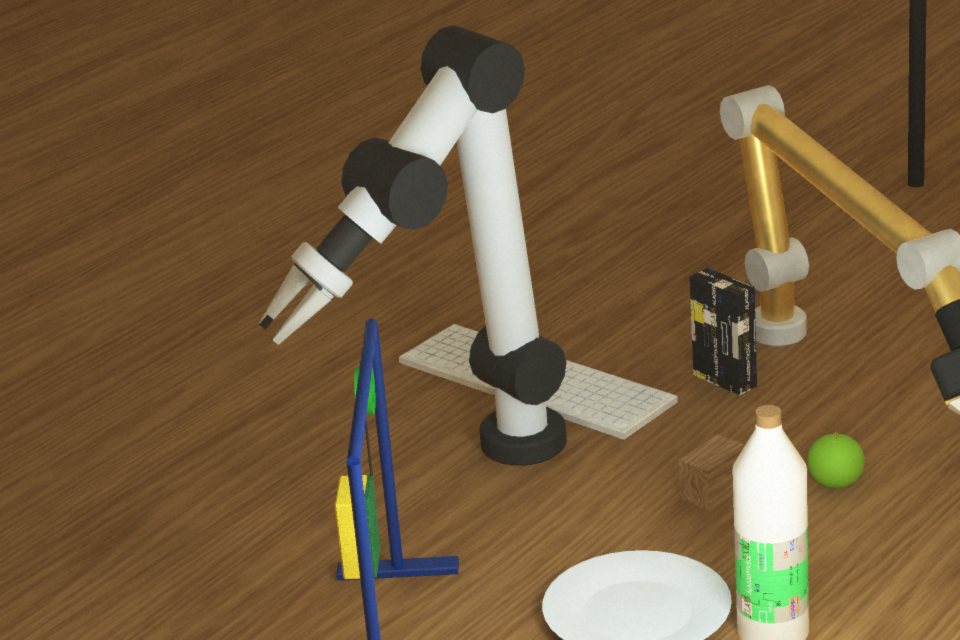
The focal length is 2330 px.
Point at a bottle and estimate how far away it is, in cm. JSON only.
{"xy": [771, 534], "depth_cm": 277.5}
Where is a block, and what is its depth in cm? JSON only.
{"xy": [709, 472], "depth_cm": 312.4}
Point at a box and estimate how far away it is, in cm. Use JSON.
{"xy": [723, 331], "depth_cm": 340.0}
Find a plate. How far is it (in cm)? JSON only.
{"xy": [637, 598], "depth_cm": 296.6}
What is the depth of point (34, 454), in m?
3.43
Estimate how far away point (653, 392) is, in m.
3.42
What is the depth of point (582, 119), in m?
4.42
